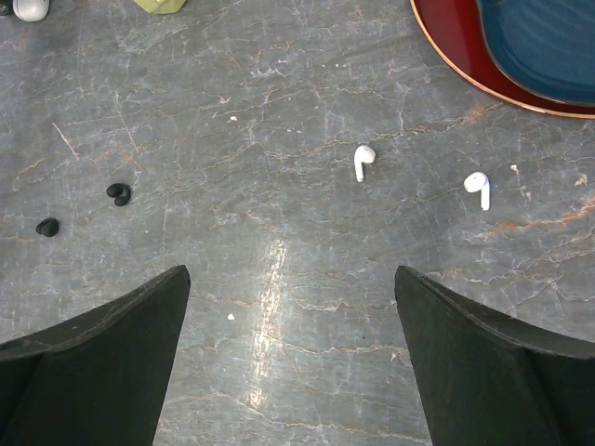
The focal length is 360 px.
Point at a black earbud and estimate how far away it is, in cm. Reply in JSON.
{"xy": [118, 190], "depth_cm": 40.4}
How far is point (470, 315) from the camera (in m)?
0.092
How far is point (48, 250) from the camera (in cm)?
43.9
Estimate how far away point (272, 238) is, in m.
0.354
